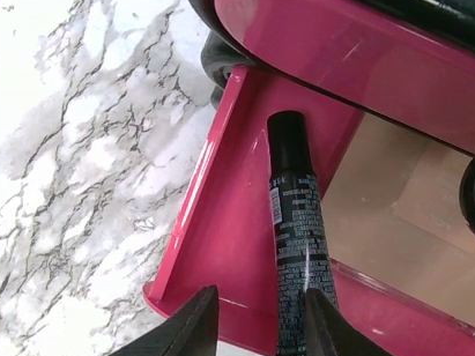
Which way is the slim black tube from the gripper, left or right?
right
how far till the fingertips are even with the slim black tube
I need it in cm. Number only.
1.5
